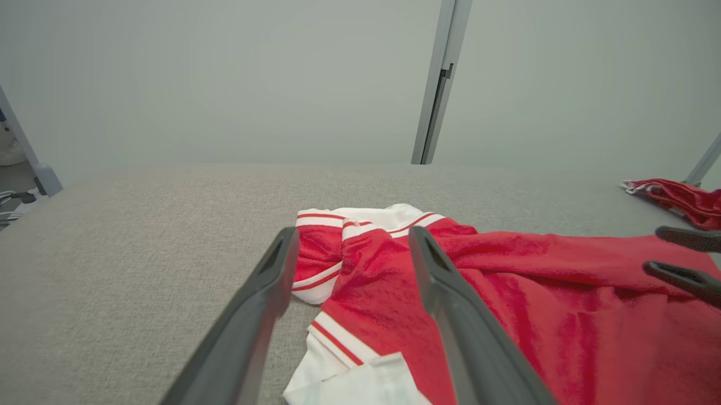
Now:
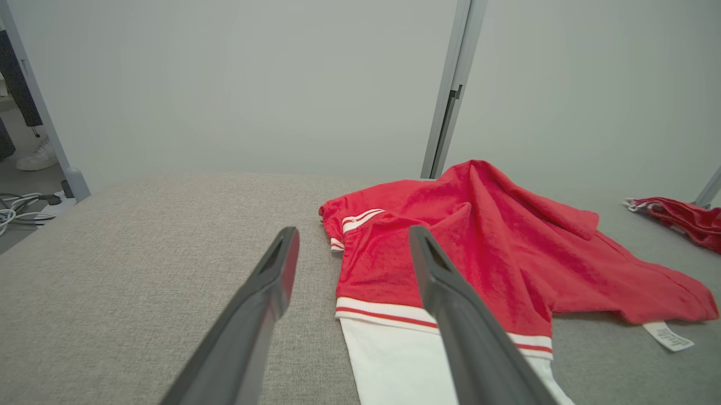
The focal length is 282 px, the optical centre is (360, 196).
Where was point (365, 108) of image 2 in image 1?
[351, 91]
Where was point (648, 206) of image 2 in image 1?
[646, 188]
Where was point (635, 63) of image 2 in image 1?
[629, 40]
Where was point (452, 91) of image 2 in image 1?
[442, 70]
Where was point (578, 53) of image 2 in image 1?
[572, 29]
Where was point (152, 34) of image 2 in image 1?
[117, 15]
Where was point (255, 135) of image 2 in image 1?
[235, 122]
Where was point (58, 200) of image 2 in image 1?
[32, 198]
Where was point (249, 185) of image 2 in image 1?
[226, 178]
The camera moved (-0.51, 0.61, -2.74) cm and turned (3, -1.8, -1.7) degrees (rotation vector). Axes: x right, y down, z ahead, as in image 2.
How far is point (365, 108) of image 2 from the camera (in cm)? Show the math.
Same point in image 1: (351, 91)
Lens distortion: small
Without the rotation = (351, 91) rotated by (-3, 1.8, 1.7) degrees = (363, 107)
Disparity in x = 363 - 365 = -2 px, too small to triangulate
Estimated depth ≈ 70.6 cm
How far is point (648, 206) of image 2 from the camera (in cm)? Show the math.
Same point in image 1: (646, 188)
Lens distortion: too large to triangulate
Estimated depth ≈ 42.7 cm
